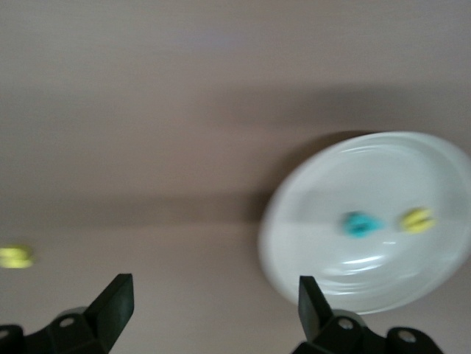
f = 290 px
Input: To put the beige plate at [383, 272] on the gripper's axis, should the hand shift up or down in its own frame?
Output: down
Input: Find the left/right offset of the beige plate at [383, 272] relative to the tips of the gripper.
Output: right by 6.6 in
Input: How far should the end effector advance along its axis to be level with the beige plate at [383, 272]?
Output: 5.1 in
